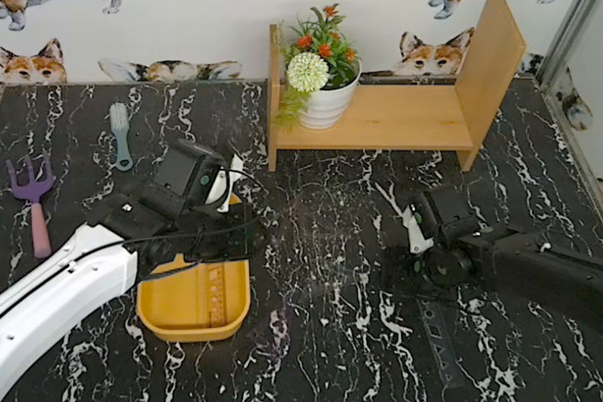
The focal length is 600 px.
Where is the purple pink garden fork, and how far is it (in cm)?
(34, 186), 108.1 cm
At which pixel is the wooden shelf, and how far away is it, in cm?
(382, 116), 107.9 cm
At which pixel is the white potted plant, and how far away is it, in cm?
(327, 105), 98.8 cm
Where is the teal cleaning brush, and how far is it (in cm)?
(119, 114), 117.9 cm
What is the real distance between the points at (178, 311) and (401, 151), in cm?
51.0
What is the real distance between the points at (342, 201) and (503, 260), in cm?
42.6
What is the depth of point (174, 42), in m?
1.21
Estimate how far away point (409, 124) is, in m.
1.08
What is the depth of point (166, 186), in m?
0.64
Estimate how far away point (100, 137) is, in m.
1.16
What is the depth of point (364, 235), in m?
1.02
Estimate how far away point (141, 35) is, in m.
1.19
